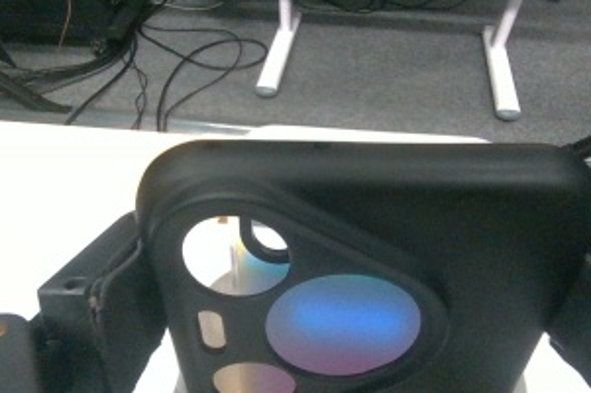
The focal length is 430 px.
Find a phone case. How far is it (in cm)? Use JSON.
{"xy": [364, 293], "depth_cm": 7.6}
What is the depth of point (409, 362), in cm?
8.3
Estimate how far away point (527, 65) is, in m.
1.50
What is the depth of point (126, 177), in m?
0.31
